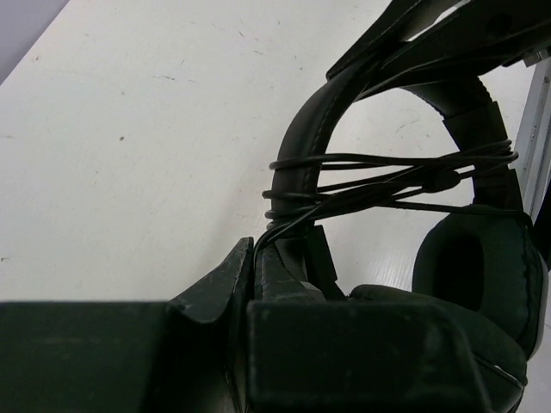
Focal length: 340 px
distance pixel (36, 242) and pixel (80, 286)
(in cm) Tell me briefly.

Measured in 3D, the distance from pixel (36, 242) to pixel (80, 286) is 8.6 centimetres.

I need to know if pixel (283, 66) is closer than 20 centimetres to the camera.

Nope.

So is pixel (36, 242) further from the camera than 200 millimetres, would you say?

Yep.

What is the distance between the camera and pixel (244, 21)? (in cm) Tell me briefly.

Looking through the camera, pixel (244, 21) is about 51.2 centimetres away.

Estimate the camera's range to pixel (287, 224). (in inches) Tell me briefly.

The distance from the camera to pixel (287, 224) is 5.4 inches.

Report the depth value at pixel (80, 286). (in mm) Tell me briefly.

The estimated depth of pixel (80, 286) from the camera is 399 millimetres.

